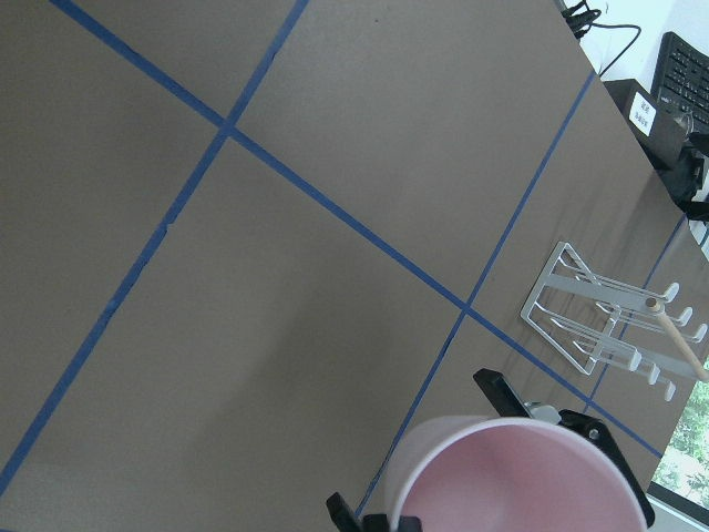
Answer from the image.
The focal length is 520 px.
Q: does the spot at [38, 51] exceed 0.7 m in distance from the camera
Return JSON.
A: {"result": false}
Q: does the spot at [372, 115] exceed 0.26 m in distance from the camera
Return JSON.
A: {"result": true}
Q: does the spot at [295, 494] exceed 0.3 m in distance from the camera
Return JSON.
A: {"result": true}
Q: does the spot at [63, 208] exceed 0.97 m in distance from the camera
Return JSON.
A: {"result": false}
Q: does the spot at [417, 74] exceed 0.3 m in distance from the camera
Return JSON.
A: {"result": true}
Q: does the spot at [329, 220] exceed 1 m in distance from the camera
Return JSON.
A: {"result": false}
